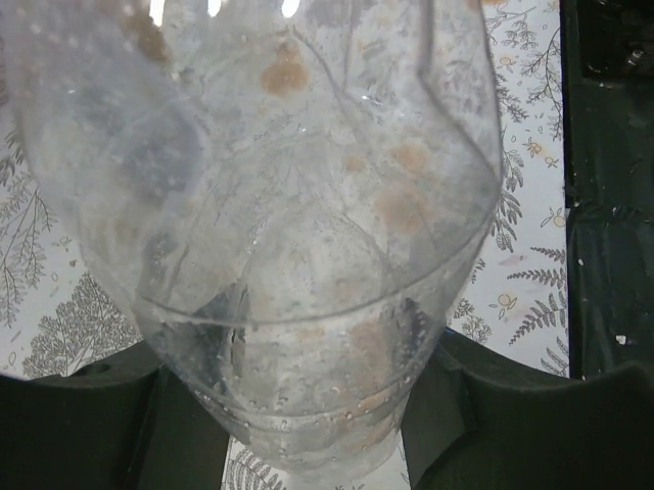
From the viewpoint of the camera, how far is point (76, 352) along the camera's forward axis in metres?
0.26

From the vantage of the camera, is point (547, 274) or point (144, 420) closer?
point (144, 420)

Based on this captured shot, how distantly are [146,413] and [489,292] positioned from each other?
235 millimetres

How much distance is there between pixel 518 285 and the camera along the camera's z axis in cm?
25.6

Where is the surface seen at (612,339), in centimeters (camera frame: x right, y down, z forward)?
(17.8, 5.5, 24.0)

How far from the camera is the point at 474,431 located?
6.1 cm

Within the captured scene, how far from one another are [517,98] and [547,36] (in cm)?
8.3

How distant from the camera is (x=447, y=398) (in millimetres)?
74

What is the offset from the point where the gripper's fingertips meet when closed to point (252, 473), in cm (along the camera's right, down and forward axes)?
(-3.6, 10.8, 7.3)

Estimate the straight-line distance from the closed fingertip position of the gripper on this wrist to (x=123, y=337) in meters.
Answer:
0.18

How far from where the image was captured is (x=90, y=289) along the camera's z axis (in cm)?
28.3

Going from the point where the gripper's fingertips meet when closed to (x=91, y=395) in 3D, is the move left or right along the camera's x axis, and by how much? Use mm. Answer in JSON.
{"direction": "left", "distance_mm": 28}

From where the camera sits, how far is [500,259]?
26.5 centimetres

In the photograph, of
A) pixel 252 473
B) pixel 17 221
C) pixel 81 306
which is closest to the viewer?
pixel 252 473

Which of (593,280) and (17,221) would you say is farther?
(17,221)

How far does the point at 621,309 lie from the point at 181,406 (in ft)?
0.89

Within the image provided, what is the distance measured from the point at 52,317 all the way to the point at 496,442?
1.000ft

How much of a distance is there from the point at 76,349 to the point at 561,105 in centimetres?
40.2

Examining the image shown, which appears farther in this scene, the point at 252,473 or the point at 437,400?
the point at 252,473

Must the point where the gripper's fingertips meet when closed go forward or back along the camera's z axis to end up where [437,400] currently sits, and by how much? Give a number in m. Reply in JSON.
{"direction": "back", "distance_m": 0.069}

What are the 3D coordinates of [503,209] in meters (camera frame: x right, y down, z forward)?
(0.130, -0.027, 0.281)

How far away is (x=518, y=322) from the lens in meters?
0.25

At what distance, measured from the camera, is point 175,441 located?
79 mm

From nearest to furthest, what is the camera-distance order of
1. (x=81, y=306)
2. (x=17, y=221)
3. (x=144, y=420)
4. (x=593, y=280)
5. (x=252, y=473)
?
(x=144, y=420) < (x=252, y=473) < (x=593, y=280) < (x=81, y=306) < (x=17, y=221)

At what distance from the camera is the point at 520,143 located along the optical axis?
304 millimetres

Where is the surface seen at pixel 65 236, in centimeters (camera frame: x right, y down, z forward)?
(-19.4, -1.0, 30.4)

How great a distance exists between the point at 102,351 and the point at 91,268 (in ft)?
0.22
